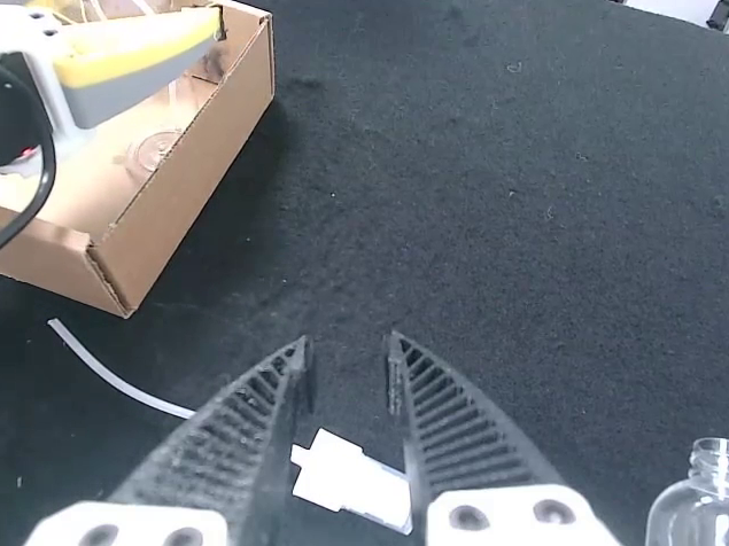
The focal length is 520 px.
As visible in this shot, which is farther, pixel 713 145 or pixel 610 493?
pixel 713 145

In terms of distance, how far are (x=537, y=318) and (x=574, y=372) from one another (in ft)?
0.110

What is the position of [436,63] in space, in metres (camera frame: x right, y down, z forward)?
(0.054, -0.157, 0.390)

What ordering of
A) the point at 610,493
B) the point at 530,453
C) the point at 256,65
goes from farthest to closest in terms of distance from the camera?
the point at 256,65
the point at 610,493
the point at 530,453

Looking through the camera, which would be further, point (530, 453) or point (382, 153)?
point (382, 153)

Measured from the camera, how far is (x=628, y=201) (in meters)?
0.335

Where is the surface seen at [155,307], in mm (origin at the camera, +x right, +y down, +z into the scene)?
(-111, 19, 277)

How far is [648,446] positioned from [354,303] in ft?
0.529

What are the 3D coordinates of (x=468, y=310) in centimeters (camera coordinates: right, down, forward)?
(5.8, 2.1, 28.8)

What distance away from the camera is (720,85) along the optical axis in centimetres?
39.9

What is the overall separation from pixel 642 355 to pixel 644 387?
1.8cm

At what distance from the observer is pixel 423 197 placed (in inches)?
12.84

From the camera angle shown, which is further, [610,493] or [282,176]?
[282,176]

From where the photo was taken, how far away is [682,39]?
1.395ft

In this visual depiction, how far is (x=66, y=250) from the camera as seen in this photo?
0.734ft

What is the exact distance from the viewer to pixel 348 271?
0.296 meters

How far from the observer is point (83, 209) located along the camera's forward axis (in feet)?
0.995

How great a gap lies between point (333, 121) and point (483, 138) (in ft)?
0.338

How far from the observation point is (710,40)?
427 millimetres

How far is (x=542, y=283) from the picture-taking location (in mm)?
299

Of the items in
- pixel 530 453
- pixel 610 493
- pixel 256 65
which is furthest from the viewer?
pixel 256 65

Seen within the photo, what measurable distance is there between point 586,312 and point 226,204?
21.7 cm

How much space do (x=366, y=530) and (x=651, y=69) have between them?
1.276 feet
